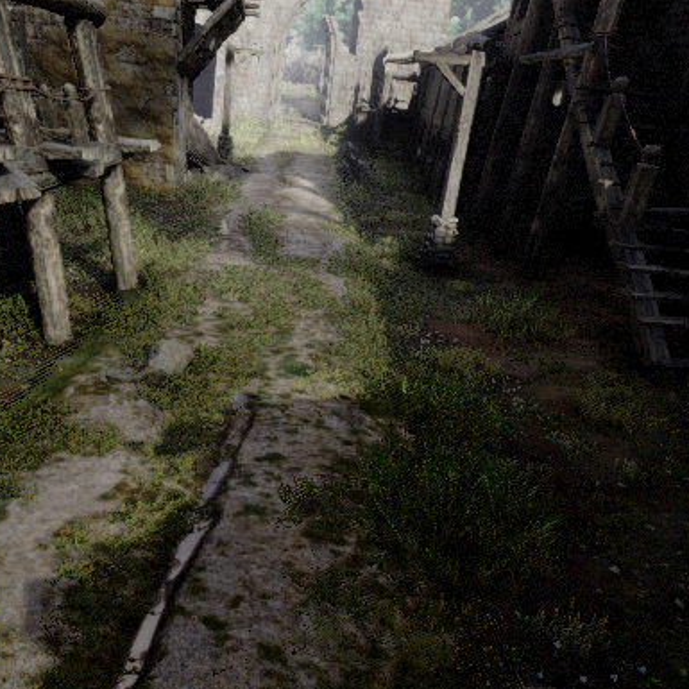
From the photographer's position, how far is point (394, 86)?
41283mm

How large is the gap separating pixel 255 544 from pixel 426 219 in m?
15.6

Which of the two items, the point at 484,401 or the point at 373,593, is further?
the point at 484,401

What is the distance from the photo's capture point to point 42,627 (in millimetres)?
3613

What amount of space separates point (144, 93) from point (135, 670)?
60.2ft

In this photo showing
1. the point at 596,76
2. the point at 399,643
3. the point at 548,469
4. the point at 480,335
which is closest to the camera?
the point at 399,643

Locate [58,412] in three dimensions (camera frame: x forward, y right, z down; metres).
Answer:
(6.09, -3.20, 0.76)

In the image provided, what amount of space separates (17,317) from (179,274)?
3.57 m

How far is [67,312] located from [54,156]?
7.38 ft

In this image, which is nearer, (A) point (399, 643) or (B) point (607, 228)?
(A) point (399, 643)

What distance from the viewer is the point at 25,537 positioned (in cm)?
430

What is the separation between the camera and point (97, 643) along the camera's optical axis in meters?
3.60

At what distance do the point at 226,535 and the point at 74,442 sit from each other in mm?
2056

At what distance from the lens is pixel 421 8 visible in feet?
130

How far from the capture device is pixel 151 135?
60.4 ft

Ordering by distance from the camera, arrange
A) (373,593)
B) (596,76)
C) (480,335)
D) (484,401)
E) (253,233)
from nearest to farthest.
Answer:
1. (373,593)
2. (484,401)
3. (480,335)
4. (596,76)
5. (253,233)

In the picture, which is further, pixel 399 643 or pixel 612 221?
pixel 612 221

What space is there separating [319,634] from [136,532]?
176cm

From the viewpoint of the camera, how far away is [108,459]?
5440 mm

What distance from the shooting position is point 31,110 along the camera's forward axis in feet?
23.8

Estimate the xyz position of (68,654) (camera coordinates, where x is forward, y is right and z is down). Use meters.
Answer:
(3.42, -1.74, 1.95)

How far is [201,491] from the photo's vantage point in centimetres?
524

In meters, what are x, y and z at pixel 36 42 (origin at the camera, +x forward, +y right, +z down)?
(16.96, -9.46, -9.25)
